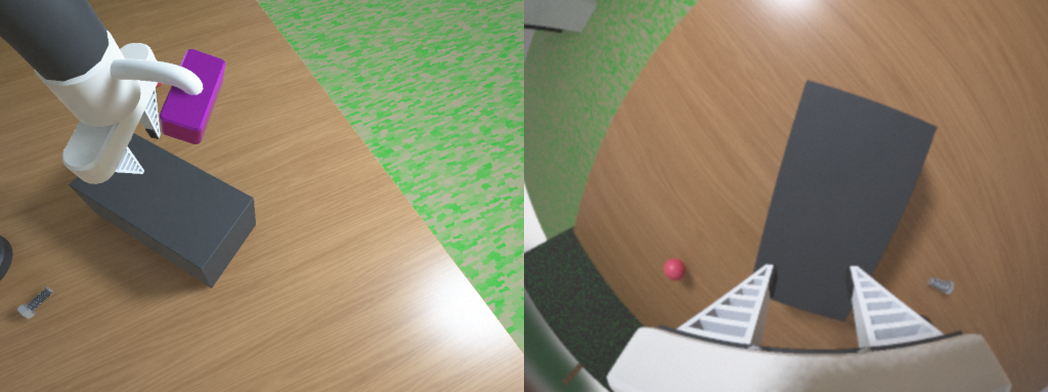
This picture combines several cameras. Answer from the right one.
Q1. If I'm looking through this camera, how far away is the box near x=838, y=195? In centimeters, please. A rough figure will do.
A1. Roughly 18 centimetres.

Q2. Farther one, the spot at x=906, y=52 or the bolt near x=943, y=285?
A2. The bolt near x=943, y=285 is the more distant one.

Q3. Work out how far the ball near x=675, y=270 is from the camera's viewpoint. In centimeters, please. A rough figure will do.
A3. Looks like 33 centimetres.

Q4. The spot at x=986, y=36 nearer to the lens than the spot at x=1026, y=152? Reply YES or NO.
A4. YES.

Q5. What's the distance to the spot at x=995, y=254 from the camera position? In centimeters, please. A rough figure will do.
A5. It's about 23 centimetres away.

